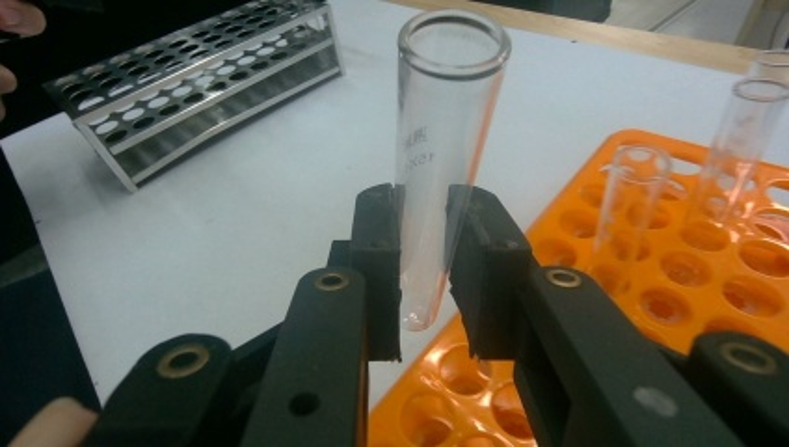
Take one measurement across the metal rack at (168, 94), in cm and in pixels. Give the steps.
True size ≈ 24.0 cm
Edges: (85, 139), (336, 38)
Size in pixels = √((336 - 85)² + (139 - 38)²) = 271 px
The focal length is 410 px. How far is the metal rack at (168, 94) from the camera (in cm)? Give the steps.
Distance = focal length × true size / size in pixels = 410 × 24.0 / 271 = 36.3 cm
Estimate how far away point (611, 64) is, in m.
0.38
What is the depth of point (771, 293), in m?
0.15
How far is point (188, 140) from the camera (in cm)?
35.9
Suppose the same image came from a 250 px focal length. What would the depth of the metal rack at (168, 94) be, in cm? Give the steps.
Distance = focal length × true size / size in pixels = 250 × 24.0 / 271 = 22.1 cm
